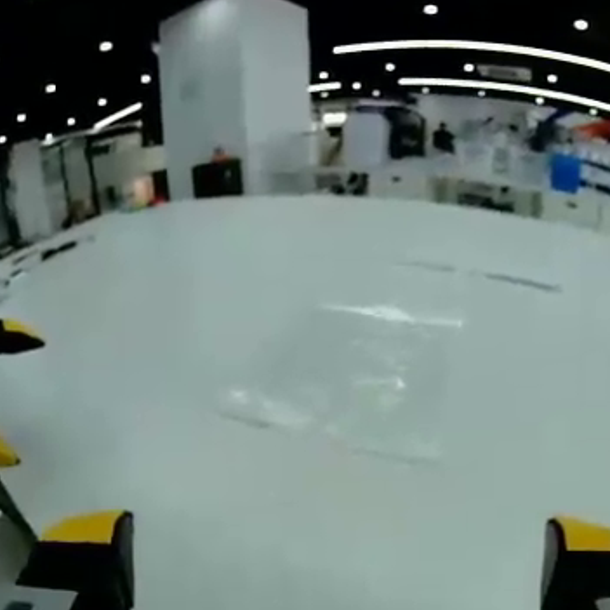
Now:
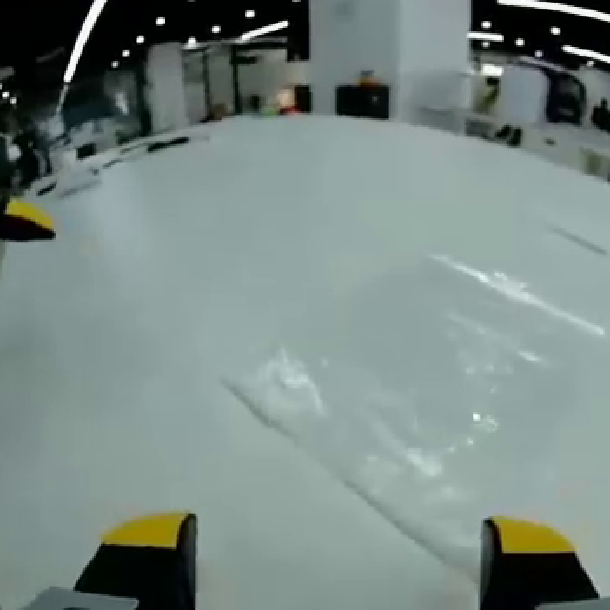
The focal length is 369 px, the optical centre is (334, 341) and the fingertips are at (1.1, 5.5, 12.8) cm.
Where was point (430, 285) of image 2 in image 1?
[324, 327]
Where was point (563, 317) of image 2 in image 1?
[430, 322]
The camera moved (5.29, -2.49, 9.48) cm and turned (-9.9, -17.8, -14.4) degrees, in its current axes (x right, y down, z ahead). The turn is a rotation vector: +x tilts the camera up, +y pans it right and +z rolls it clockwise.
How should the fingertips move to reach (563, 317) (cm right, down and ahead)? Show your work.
Same point in image 1: (430, 322)
Lens distortion: too large to triangulate
Estimated depth ≈ 24.4 cm
Right of the camera ≈ 17.6 cm
Down from the camera ≈ -1.9 cm
From the fingertips = (right, down, depth) − fingertips = (17.6, -1.9, 24.4) − (1.1, 5.5, 12.8) = (16.5, -7.4, 11.6) cm
Would the fingertips close on that exact spot? no
